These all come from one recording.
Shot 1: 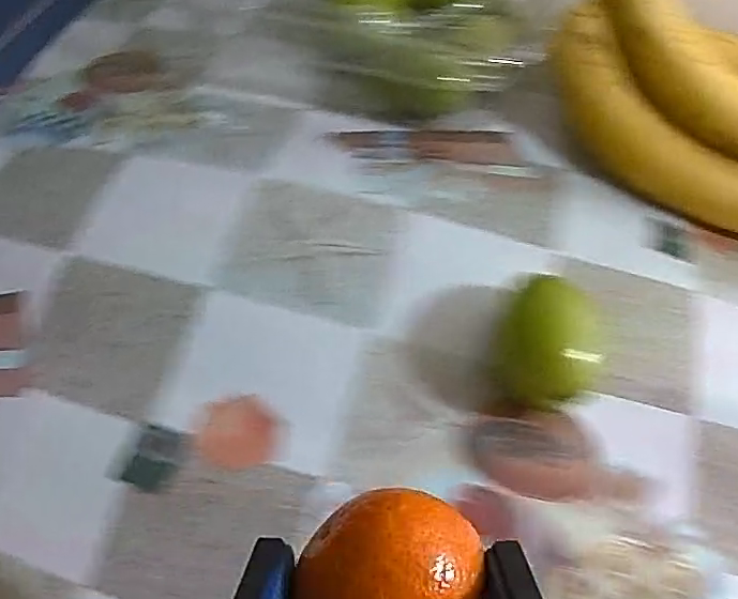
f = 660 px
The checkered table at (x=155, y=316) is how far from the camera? about 250 mm
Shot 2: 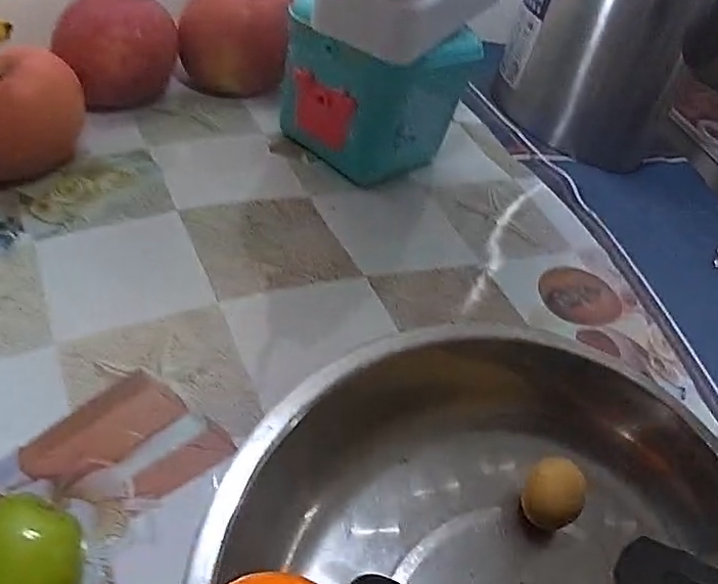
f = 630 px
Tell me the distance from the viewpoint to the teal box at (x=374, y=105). about 298 mm
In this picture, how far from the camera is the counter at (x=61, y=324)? about 230 mm
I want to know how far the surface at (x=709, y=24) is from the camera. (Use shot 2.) about 301 mm
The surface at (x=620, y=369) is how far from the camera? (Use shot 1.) about 249 mm
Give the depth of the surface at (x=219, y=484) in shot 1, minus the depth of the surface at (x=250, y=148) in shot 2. -123 mm
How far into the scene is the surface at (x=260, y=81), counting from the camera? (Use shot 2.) about 369 mm
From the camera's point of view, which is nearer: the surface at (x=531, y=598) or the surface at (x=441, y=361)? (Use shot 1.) the surface at (x=531, y=598)
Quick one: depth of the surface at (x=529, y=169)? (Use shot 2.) about 393 mm
